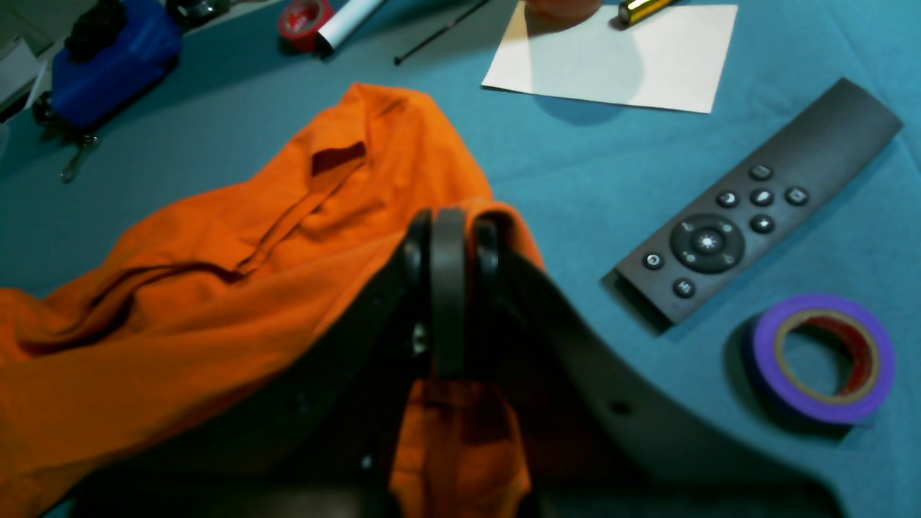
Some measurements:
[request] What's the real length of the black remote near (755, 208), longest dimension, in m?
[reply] 0.152
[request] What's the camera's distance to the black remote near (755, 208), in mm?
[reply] 185
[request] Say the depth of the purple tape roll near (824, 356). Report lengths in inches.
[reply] 6.7
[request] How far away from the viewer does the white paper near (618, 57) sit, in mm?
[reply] 247
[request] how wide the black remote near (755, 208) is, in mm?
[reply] 40
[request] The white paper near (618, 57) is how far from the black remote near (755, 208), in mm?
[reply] 127
